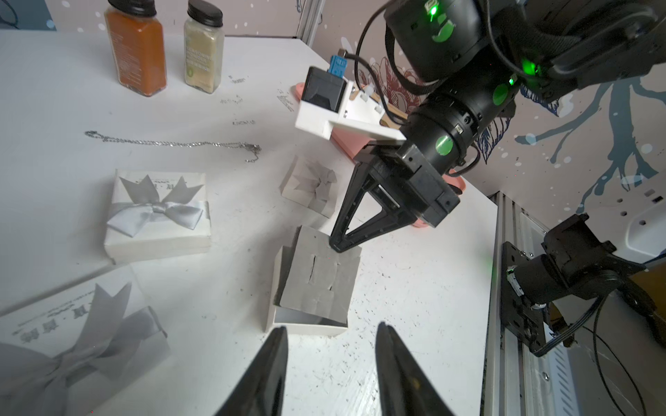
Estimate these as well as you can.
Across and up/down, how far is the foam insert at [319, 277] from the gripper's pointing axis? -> left: 1.1 cm, down: 6.4 cm
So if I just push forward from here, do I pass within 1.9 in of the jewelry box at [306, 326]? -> no
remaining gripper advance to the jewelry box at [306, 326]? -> approximately 8.3 cm
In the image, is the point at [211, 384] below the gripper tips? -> yes
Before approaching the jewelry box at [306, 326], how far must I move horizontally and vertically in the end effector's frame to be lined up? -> left: 2.3 cm, down: 10.5 cm
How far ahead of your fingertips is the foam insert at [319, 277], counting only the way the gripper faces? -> approximately 9.8 cm
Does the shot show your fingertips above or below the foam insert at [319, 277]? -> below
